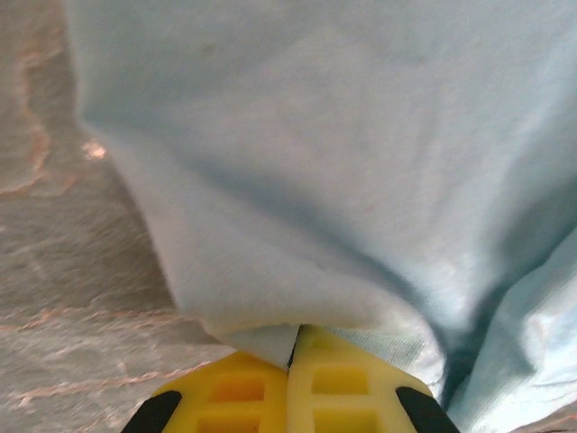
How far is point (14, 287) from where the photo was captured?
78 millimetres

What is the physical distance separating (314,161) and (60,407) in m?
0.106

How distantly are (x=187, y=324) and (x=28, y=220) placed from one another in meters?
0.044

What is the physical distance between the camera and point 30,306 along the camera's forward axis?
8.2 cm

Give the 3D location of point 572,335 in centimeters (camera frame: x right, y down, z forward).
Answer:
(8.8, 3.6, 10.7)

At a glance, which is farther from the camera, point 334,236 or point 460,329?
point 460,329

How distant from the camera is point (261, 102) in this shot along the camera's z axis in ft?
0.205

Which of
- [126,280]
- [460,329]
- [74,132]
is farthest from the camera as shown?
[460,329]

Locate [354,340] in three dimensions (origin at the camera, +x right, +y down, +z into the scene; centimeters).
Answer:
(1.9, 3.3, 9.6)

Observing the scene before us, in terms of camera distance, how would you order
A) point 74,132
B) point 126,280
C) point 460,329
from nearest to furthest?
point 74,132 < point 126,280 < point 460,329

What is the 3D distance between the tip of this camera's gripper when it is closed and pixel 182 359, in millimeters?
31

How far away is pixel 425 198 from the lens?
78 millimetres

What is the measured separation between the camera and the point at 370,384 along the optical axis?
66mm

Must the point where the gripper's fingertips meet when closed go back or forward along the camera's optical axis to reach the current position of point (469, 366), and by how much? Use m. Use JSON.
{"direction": "forward", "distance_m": 0.021}

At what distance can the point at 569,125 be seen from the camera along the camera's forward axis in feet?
0.245

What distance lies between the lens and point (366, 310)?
89 mm

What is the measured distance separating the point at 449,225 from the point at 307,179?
38mm

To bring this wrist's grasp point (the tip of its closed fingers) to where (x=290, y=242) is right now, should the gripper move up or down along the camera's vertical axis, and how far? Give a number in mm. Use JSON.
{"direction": "up", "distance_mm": 29}

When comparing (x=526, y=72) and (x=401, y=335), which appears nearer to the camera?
(x=526, y=72)

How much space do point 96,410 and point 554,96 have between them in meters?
0.146

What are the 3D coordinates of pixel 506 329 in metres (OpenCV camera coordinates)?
(0.066, 0.033, 0.104)

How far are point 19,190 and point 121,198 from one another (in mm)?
18

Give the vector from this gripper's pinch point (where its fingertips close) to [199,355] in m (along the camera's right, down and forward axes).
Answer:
(-0.025, 0.005, 0.007)

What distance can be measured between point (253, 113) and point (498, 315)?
93mm

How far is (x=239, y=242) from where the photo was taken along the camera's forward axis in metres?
0.074

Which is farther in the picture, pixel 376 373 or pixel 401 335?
pixel 401 335

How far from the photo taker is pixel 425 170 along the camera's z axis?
0.244 feet
